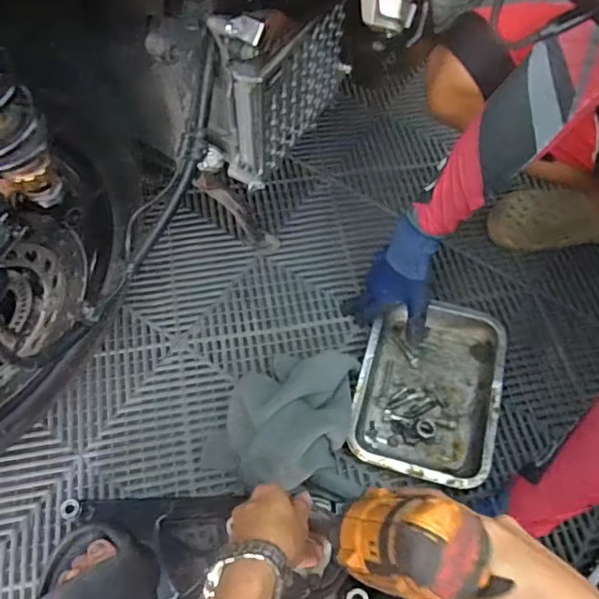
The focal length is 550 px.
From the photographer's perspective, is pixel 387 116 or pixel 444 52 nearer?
pixel 444 52

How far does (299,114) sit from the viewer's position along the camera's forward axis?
0.618 metres

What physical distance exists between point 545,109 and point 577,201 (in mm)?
353

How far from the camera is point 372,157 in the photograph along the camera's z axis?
98.2cm

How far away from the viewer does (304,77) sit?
58.6cm

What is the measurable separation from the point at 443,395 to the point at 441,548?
500 mm

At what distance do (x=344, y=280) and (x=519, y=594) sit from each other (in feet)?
1.916

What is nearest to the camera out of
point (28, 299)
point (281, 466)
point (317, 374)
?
point (28, 299)

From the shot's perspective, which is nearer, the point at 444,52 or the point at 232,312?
the point at 444,52

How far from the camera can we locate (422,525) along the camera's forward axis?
0.309m

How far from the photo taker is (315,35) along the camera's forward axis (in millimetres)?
566

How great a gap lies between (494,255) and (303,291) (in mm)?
319

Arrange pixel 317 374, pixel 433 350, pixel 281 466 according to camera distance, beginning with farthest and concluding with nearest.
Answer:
pixel 433 350
pixel 317 374
pixel 281 466

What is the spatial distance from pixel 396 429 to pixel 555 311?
0.329 m

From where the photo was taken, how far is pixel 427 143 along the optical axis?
3.247ft

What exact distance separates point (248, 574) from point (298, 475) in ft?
0.708

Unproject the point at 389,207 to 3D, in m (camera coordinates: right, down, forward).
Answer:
(0.151, -0.154, 0.927)

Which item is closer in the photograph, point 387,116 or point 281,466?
point 281,466

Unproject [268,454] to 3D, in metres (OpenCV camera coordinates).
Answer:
(-0.036, 0.182, 0.647)

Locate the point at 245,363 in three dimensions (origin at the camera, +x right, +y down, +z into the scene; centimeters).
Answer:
(-7.8, 9.3, 79.7)

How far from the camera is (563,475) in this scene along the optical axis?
521 millimetres

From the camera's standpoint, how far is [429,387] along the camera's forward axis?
783 mm

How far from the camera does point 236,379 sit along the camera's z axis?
30.77 inches
